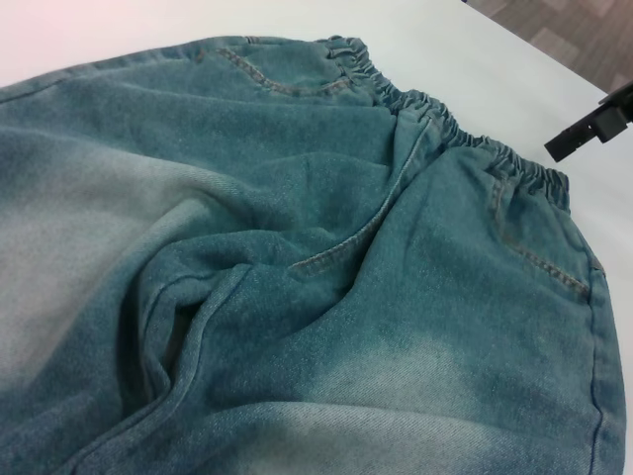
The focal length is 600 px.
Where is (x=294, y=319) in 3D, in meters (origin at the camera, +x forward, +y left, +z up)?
(0.287, 0.008, -0.037)

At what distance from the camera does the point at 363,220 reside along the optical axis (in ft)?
1.135

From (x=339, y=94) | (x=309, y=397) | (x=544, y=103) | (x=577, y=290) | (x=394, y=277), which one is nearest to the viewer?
(x=309, y=397)

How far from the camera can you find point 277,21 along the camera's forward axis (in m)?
0.524

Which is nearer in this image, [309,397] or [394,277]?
[309,397]

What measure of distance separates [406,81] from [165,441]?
0.406m

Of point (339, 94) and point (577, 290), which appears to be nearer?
point (577, 290)

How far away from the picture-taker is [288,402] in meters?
0.247

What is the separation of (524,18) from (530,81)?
2083mm

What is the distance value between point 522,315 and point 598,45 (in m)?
2.615

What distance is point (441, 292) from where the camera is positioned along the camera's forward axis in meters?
0.343

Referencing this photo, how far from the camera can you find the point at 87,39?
0.404 m

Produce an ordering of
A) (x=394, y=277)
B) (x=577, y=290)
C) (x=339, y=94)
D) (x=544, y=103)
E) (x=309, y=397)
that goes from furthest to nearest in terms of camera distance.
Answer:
(x=544, y=103) > (x=339, y=94) > (x=577, y=290) > (x=394, y=277) > (x=309, y=397)

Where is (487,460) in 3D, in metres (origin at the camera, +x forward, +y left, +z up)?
(0.277, -0.080, -0.100)

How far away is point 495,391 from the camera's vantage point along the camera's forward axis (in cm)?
30.9

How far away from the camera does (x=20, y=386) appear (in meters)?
0.232

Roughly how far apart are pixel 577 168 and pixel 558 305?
0.706 ft

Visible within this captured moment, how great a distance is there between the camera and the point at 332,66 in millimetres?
463

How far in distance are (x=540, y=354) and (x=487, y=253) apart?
6.7cm

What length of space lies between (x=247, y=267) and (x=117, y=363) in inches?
3.02

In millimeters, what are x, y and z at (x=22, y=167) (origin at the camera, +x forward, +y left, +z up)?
(300, 142, 36)

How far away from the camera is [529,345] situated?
1.104 feet
